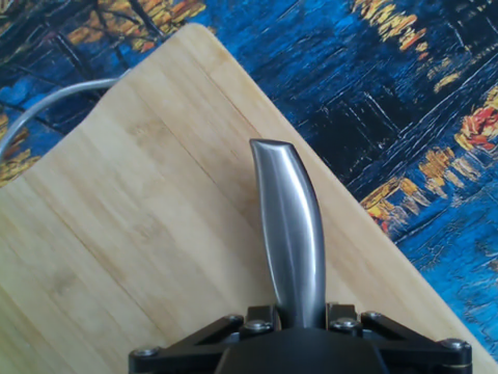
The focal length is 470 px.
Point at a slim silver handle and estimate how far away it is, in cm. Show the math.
Location: (289, 206)
Edges: (263, 237), (322, 228)
Size in the image = sqrt((322 - 263)^2 + (237 - 228)^2) = 60 px
True size ≈ 2.1 cm
Distance from the camera = focal length * true size / size in the image = 470 * 2.1 / 60 = 16.4 cm
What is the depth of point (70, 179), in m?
0.29
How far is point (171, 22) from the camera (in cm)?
29.7
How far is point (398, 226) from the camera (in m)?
0.30
